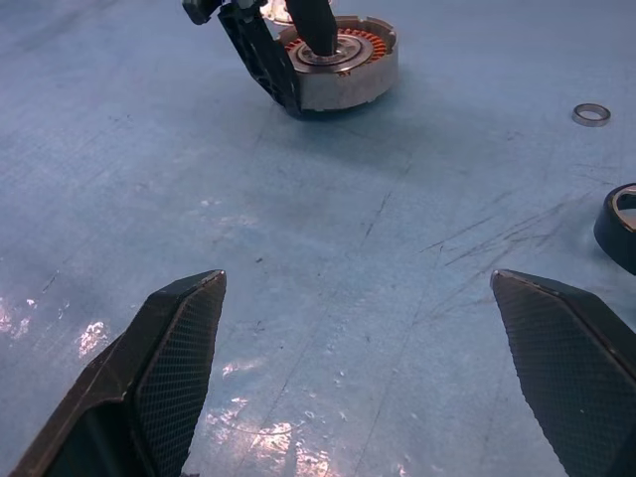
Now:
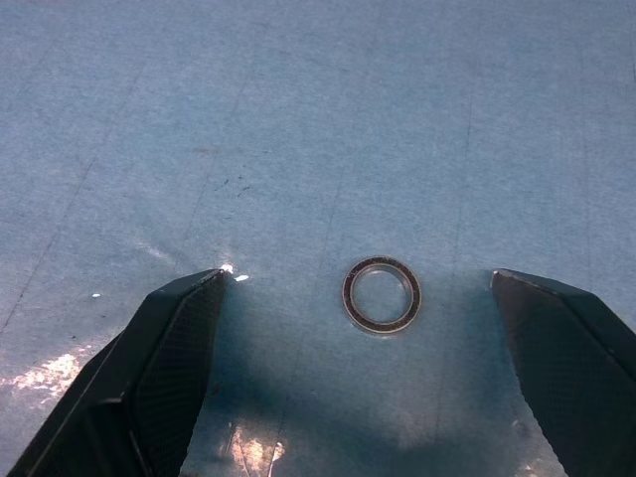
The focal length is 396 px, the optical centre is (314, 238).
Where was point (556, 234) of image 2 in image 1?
out of view
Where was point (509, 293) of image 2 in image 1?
on the gripper
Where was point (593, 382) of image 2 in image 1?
on the gripper
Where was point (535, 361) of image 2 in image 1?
on the gripper
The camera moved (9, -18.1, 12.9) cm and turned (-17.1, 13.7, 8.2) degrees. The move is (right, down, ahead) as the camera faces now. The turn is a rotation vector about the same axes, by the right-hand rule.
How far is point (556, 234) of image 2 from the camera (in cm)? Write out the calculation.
In image 1: out of view, so can't triangulate
Depth ≈ 11.3 cm
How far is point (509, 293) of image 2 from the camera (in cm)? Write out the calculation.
In image 1: it moves with the camera, so can't triangulate
Depth ≈ 9.1 cm
